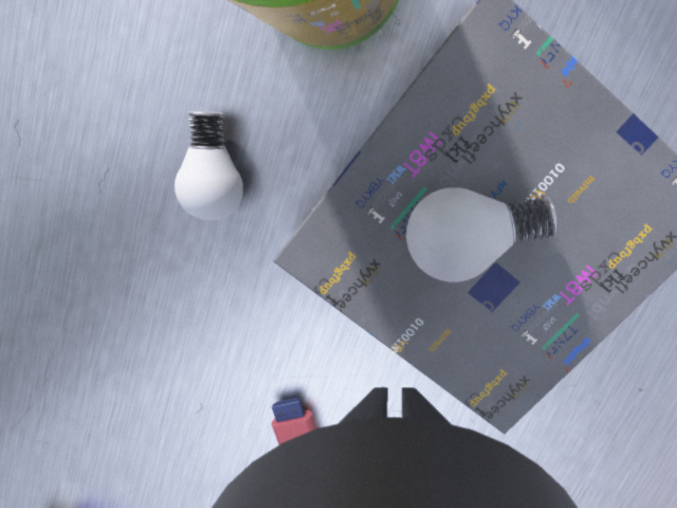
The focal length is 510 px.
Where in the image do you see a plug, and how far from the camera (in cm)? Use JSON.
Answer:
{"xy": [291, 419], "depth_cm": 25.4}

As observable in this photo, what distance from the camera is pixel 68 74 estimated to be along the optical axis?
22.5 cm

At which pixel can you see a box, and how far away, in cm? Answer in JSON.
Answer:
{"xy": [505, 148], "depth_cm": 17.2}

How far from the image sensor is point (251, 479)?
88mm

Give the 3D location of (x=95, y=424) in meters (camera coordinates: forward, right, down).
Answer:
(0.275, -0.123, 0.087)

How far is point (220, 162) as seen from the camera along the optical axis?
20.9 cm

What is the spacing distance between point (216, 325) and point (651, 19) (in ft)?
0.748

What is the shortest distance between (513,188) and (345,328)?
0.351ft

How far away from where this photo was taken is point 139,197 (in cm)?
23.7

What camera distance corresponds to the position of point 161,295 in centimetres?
25.0

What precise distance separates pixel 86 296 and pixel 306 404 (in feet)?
0.382

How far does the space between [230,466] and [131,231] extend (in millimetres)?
130

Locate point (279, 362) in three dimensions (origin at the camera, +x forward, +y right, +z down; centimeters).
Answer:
(25.3, -2.8, 5.3)

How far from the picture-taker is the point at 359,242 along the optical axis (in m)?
0.188

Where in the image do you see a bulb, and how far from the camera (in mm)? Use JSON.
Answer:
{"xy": [472, 231], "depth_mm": 152}

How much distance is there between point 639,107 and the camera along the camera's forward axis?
20.2 centimetres

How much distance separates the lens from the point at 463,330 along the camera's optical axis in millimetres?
193
